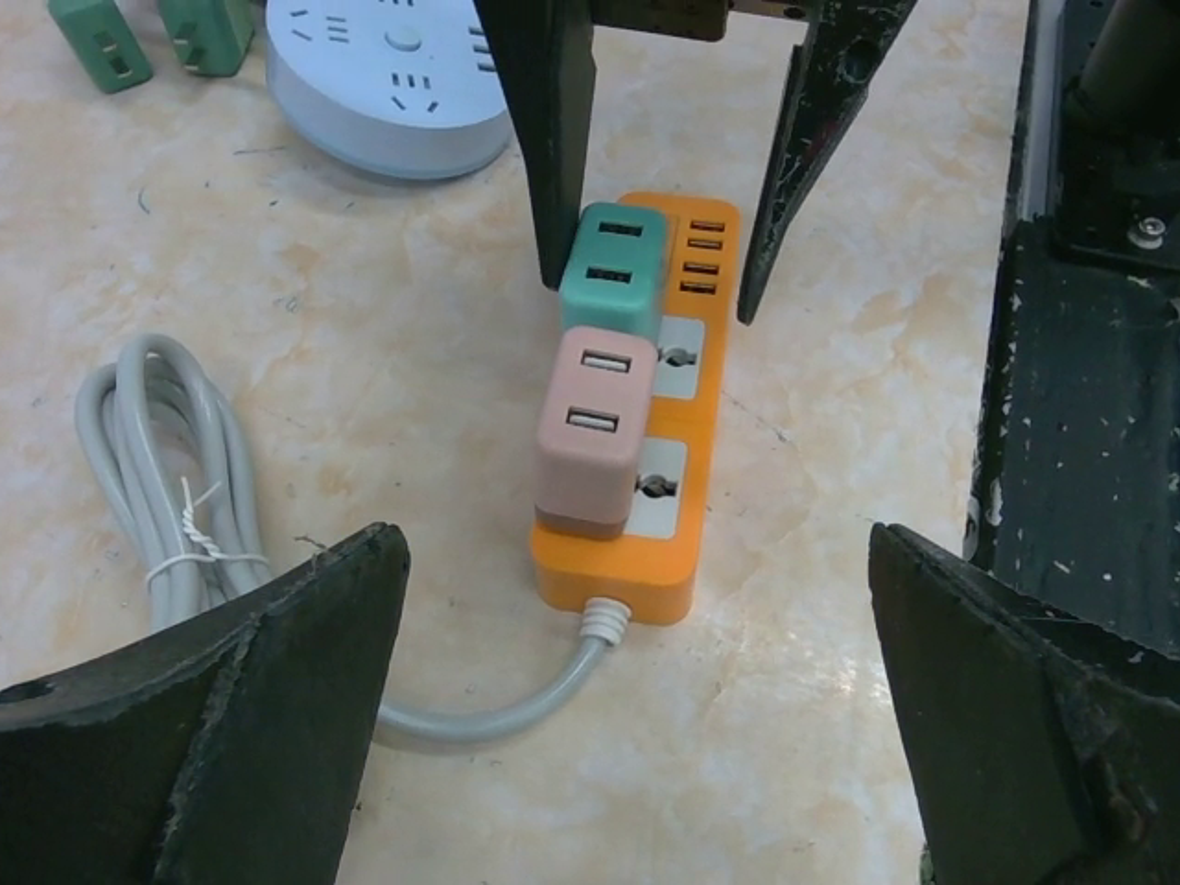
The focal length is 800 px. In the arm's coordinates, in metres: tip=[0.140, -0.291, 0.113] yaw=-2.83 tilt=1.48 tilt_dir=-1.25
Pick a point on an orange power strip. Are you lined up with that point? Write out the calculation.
Orange power strip: at (635, 570)
Going straight down, the gripper lands at: (650, 706)
Error right in the image ≈ -0.003 m
Error up in the image ≈ 0.028 m
Image right, in the arm's axes = (cos(yaw), sin(yaw)) = (cos(-2.83), sin(-2.83)) = (-0.952, -0.307)
Image up, in the arm's axes = (-sin(yaw), cos(yaw)) = (0.307, -0.952)
Move = error right × image right + error up × image up = -0.003 × (-0.952, -0.307) + 0.028 × (0.307, -0.952) = (0.011, -0.026) m
Goal = tip + move = (0.140, -0.291) + (0.011, -0.026) = (0.151, -0.317) m
Distance to move = √(0.011² + (-0.026)²) = 0.028 m
Lined up (within 0.02 m)? 0.028 ≥ 0.02, so no
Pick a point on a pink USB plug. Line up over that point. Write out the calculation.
Pink USB plug: at (601, 377)
Going straight down, the gripper lands at: (650, 706)
Error right in the image ≈ -0.010 m
Error up in the image ≈ 0.058 m
Image right, in the arm's axes = (cos(yaw), sin(yaw)) = (cos(-2.83), sin(-2.83)) = (-0.952, -0.307)
Image up, in the arm's axes = (-sin(yaw), cos(yaw)) = (0.307, -0.952)
Move = error right × image right + error up × image up = -0.010 × (-0.952, -0.307) + 0.058 × (0.307, -0.952) = (0.027, -0.052) m
Goal = tip + move = (0.140, -0.291) + (0.027, -0.052) = (0.167, -0.343) m
Distance to move = √(0.027² + (-0.052)²) = 0.059 m
Already lined up (within 0.02 m)? 0.059 ≥ 0.02, so no
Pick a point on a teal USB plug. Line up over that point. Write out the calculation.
Teal USB plug: at (613, 277)
Going straight down, the gripper lands at: (650, 706)
Error right in the image ≈ -0.008 m
Error up in the image ≈ 0.096 m
Image right, in the arm's axes = (cos(yaw), sin(yaw)) = (cos(-2.83), sin(-2.83)) = (-0.952, -0.307)
Image up, in the arm's axes = (-sin(yaw), cos(yaw)) = (0.307, -0.952)
Move = error right × image right + error up × image up = -0.008 × (-0.952, -0.307) + 0.096 × (0.307, -0.952) = (0.037, -0.089) m
Goal = tip + move = (0.140, -0.291) + (0.037, -0.089) = (0.177, -0.380) m
Distance to move = √(0.037² + (-0.089)²) = 0.096 m
Already lined up (within 0.02 m)? 0.096 ≥ 0.02, so no
